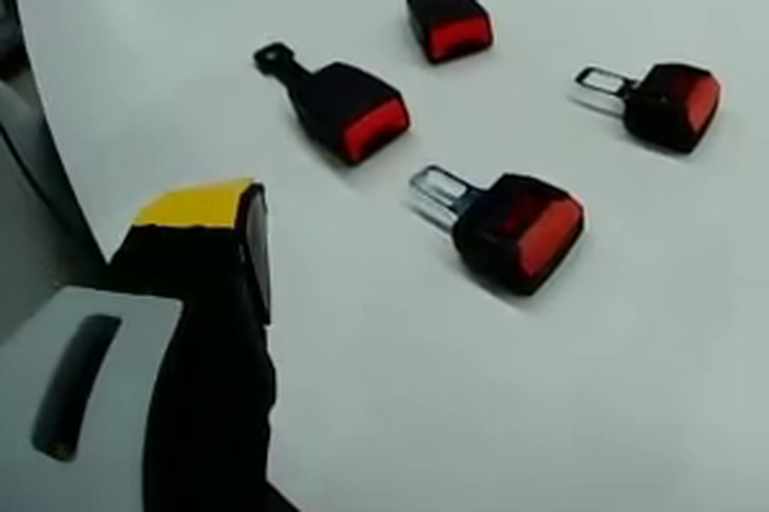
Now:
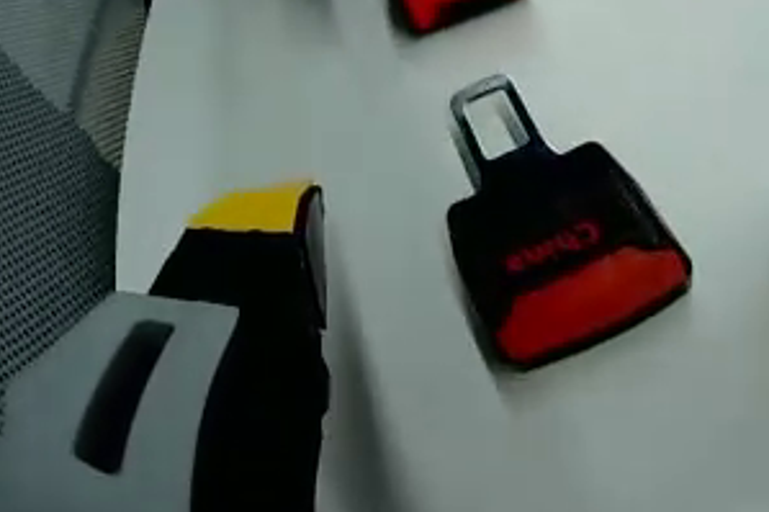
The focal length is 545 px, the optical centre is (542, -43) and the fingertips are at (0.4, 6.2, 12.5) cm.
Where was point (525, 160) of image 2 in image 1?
[474, 194]
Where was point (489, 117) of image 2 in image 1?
[438, 181]
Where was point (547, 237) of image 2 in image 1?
[514, 210]
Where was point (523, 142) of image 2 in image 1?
[465, 188]
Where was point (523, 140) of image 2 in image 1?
[464, 187]
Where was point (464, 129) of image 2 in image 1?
[425, 194]
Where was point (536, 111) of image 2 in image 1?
[459, 174]
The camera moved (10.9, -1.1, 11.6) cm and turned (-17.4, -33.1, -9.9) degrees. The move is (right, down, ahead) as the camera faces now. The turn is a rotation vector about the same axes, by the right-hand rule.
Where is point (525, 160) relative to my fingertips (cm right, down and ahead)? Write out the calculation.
Match in image 1: (474, 194)
Lens distortion: noticeable, but triangulation still works here
Corrected for the turn = (474, 194) rotated by (17.4, 33.1, 9.9) degrees = (773, 36)
Parallax in x = 773 - 525 = 248 px
Pixels from centre = 773 - 542 = 231 px
Depth = (focal length × move right - pixels from centre × move ahead) / parallax = (545 × 10.9 - 231 × 11.6) / 248 = (5940.5 - 2679.6) / 248 = 3260.9 / 248 = 13.1 cm
Right of the camera ≈ -0.4 cm
Down from the camera ≈ 5.1 cm
Offset = (right, down, depth) - fingertips = (-0.4, 5.1, 13.1) - (0.4, 6.2, 12.5) = (-0.8, -1.1, 0.6) cm
Between the fingers? maybe
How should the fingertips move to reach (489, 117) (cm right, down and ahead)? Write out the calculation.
Match in image 1: (438, 181)
Lens distortion: too large to triangulate
Estimated depth ≈ 16.9 cm
Right of the camera = (x - centre x) × depth / focal length = (489 - 542) × 16.9 / 545 = -1.6 cm
Down from the camera = (y - centre y) × depth / focal length = (117 - (-43)) × 16.9 / 545 = 5.0 cm
Offset = (right, down, depth) - fingertips = (-1.6, 5.0, 16.9) - (0.4, 6.2, 12.5) = (-2.0, -1.2, 4.4) cm
Between the fingers? no
